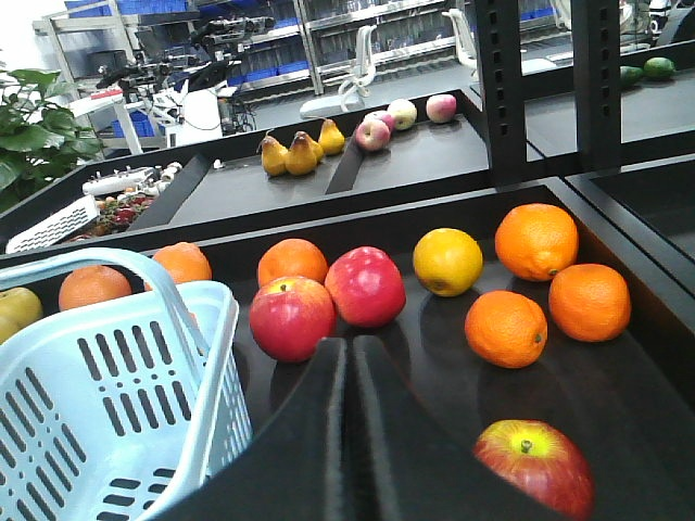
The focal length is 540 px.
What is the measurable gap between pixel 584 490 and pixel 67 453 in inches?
16.14

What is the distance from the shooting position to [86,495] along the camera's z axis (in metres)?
0.475

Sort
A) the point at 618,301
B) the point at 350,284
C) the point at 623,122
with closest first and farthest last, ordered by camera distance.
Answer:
the point at 618,301
the point at 350,284
the point at 623,122

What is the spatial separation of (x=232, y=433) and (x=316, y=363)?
1.057ft

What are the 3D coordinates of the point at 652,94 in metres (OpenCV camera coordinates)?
(0.693, -0.344, 1.277)

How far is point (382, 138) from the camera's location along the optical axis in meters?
1.300

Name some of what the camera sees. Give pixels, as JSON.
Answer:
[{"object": "green plant", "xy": [34, 119]}]

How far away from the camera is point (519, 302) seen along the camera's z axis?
1.669 ft

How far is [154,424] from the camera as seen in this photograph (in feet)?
1.674

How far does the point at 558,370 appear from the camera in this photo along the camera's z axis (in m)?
0.508

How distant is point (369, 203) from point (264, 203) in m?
0.329

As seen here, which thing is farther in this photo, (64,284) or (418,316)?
(64,284)

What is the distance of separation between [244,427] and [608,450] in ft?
0.922

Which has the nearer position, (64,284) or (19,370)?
(19,370)

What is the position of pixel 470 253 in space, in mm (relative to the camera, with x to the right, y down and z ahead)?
(139, 12, 637)

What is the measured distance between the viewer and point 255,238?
2.665 ft

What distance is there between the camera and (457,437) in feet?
1.508

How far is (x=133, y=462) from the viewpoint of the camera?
0.509m
